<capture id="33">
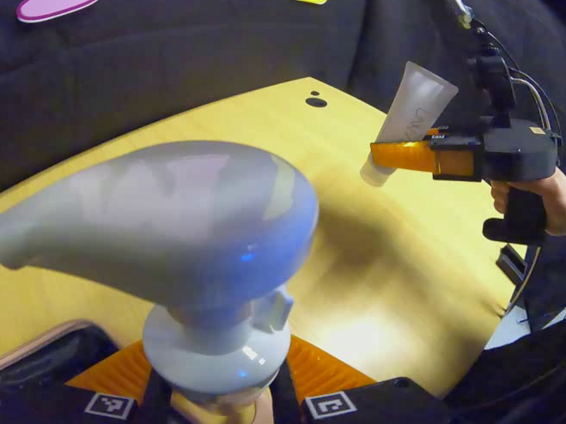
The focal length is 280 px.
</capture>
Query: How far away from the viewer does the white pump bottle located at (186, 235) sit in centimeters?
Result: 4.1 centimetres.
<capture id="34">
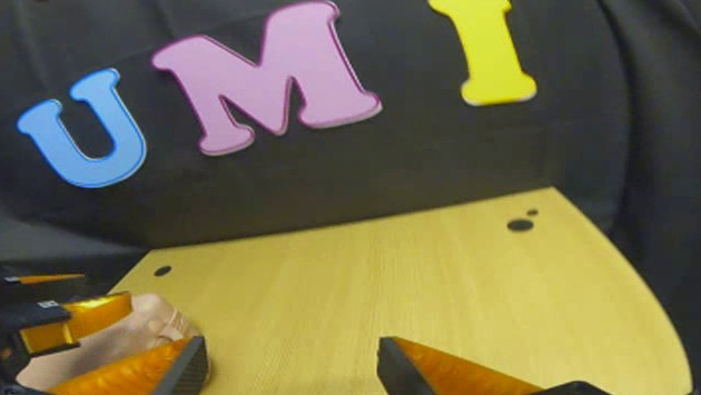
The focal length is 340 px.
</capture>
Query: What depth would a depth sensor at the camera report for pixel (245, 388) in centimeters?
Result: 39.1 centimetres.
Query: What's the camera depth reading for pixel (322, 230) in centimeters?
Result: 78.9 centimetres.
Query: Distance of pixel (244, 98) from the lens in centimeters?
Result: 58.9 centimetres.
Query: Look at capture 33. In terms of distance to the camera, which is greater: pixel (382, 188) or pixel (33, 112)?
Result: Pixel (382, 188).
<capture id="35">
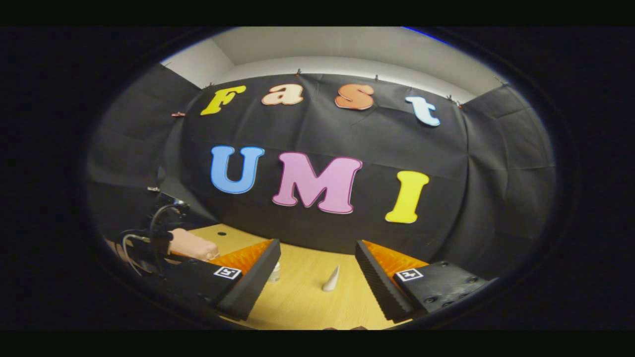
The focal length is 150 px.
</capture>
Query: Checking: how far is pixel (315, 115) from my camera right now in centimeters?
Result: 61.5 centimetres.
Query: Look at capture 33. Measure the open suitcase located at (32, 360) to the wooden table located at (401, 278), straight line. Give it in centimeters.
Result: 45.5 centimetres.
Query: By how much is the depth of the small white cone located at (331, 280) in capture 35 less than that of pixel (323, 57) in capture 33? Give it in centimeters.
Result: 26.3 centimetres.
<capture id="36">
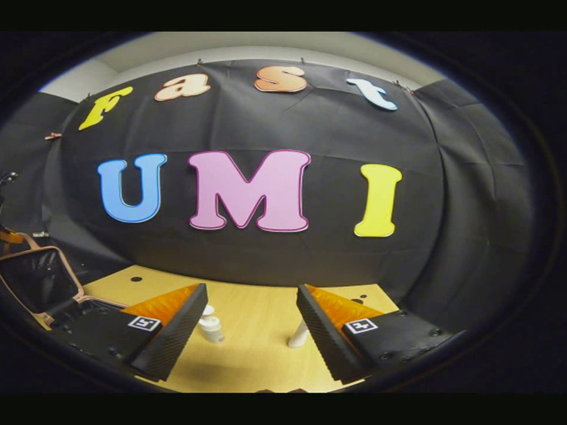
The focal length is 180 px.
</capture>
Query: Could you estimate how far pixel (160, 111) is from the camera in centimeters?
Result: 42.3 centimetres.
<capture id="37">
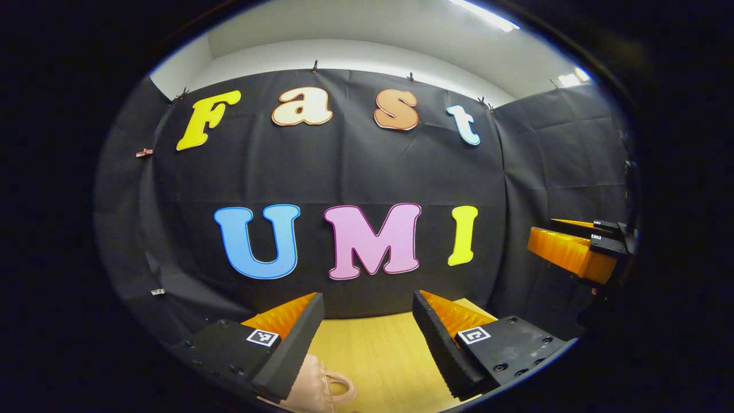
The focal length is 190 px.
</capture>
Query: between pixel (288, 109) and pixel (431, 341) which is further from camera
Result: Pixel (288, 109).
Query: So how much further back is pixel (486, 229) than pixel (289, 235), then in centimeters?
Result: 21.2 centimetres.
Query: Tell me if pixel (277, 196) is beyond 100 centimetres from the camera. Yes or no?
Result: No.
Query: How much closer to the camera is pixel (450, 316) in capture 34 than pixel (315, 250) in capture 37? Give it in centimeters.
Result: 14.9 centimetres.
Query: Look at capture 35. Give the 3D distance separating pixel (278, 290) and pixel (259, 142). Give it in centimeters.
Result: 73.7 centimetres.
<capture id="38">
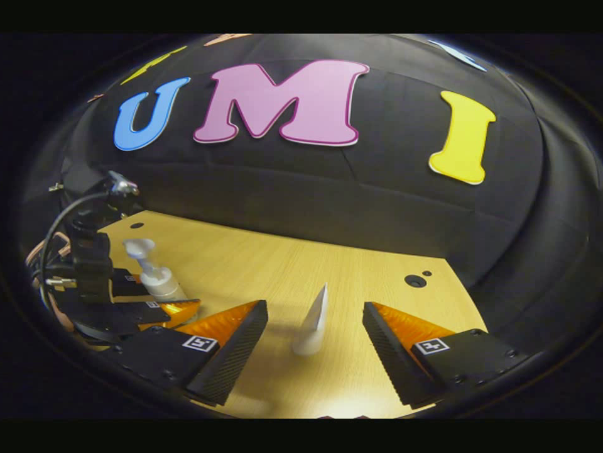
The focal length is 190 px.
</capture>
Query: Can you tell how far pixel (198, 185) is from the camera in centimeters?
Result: 46.4 centimetres.
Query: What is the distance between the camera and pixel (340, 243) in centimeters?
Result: 50.0 centimetres.
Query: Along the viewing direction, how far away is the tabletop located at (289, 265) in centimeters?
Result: 38.3 centimetres.
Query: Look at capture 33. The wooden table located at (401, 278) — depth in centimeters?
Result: 33.9 centimetres.
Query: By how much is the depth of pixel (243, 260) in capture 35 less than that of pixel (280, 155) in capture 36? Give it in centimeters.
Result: 41.3 centimetres.
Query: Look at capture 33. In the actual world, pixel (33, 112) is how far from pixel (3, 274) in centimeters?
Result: 28.4 centimetres.
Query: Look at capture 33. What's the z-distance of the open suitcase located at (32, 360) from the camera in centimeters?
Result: 15.4 centimetres.
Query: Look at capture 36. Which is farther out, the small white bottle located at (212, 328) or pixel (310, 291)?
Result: The small white bottle located at (212, 328).
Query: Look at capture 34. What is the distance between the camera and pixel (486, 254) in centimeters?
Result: 58.6 centimetres.
